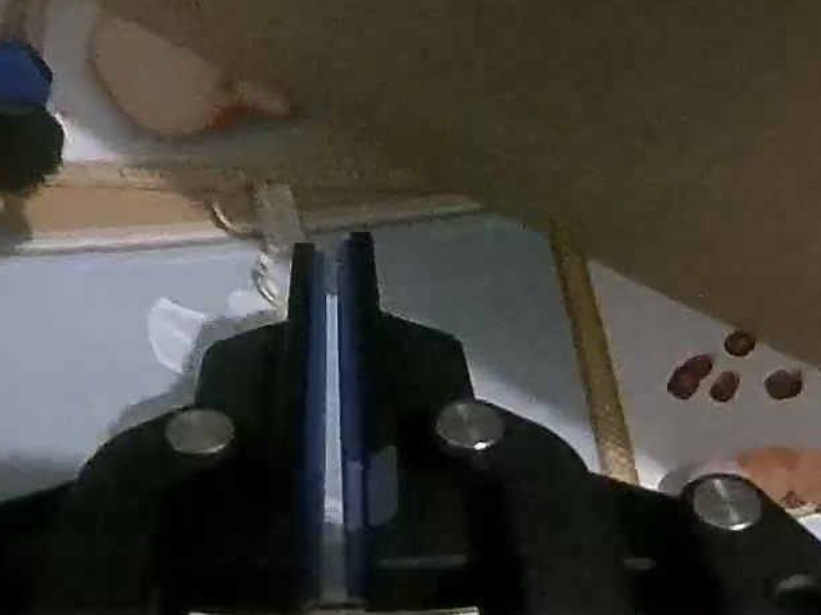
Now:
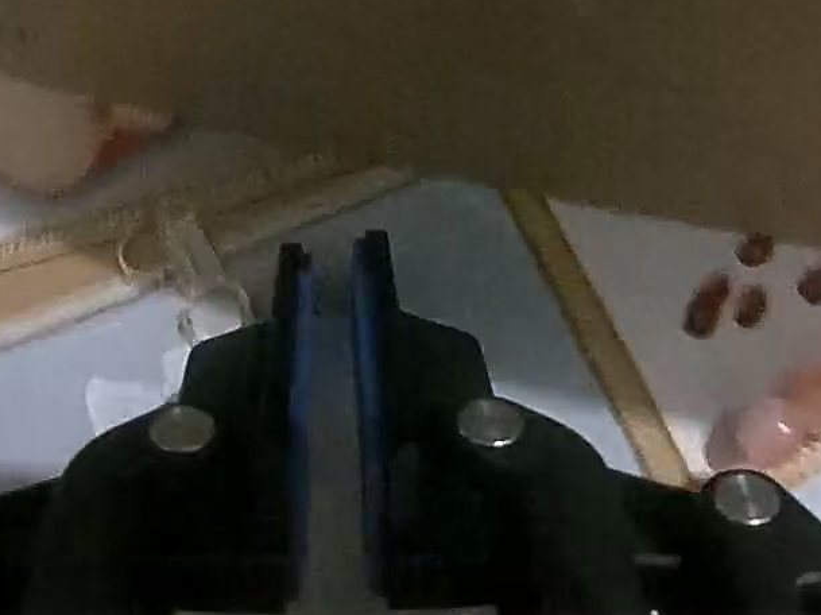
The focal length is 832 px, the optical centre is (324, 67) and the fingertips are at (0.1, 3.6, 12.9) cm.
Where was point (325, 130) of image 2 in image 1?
[417, 153]
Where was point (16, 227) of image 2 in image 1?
[124, 155]
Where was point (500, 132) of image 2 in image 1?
[561, 197]
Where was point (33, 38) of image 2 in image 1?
[195, 1]
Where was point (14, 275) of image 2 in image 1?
[113, 194]
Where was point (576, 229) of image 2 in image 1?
[602, 287]
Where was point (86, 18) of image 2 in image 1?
[237, 3]
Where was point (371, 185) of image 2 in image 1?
[445, 206]
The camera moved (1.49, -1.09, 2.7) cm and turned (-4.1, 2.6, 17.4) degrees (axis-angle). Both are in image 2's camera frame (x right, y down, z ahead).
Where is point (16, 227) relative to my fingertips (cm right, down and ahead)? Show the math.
In image 1: (124, 155)
Lens distortion: too large to triangulate
Depth by eye ~ 15.7 cm
Right of the camera ~ -6.2 cm
Down from the camera ~ 3.2 cm
Offset = (right, down, depth) - fingertips = (-6.2, 3.2, 15.7) - (0.1, 3.6, 12.9) = (-6.3, -0.4, 2.8) cm
Is that point where the fingertips would close? no
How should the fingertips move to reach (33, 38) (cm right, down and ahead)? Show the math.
In image 1: (195, 1)
Lens distortion: too large to triangulate
Depth by eye ~ 15.0 cm
Right of the camera ~ -5.5 cm
Down from the camera ~ -0.5 cm
Offset = (right, down, depth) - fingertips = (-5.5, -0.5, 15.0) - (0.1, 3.6, 12.9) = (-5.6, -4.1, 2.1) cm
Is that point where the fingertips would close? no
